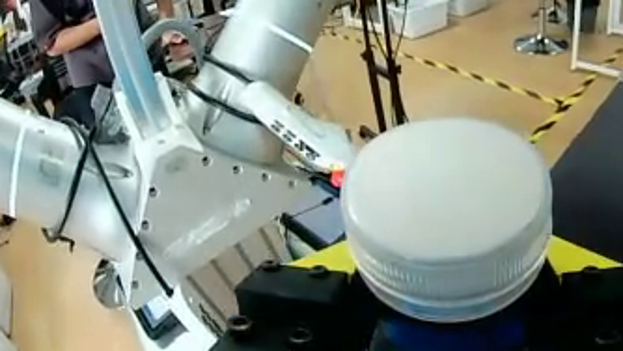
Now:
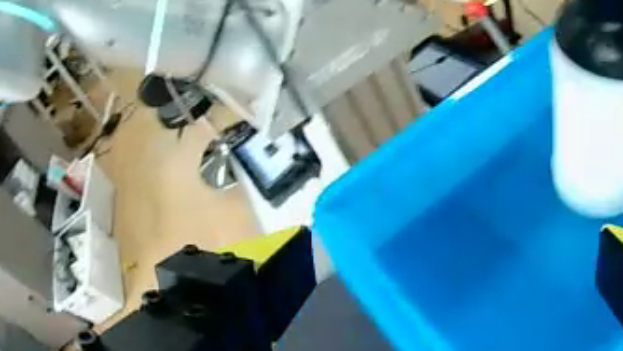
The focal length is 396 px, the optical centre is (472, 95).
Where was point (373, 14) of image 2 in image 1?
[233, 182]
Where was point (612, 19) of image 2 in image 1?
out of view
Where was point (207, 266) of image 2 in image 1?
on the gripper
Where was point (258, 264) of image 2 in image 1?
on the gripper
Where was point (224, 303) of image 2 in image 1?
on the gripper
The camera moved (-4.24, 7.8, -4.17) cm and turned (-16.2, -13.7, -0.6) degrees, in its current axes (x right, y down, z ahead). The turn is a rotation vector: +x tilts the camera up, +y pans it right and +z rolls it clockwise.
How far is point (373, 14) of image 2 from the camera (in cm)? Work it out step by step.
Same point in image 1: (233, 182)
Lens distortion: too large to triangulate
Depth by eye ≈ 46.2 cm
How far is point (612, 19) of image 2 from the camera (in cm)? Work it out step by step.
Same point in image 1: out of view, so can't triangulate
Depth by eye ≈ 14.3 cm
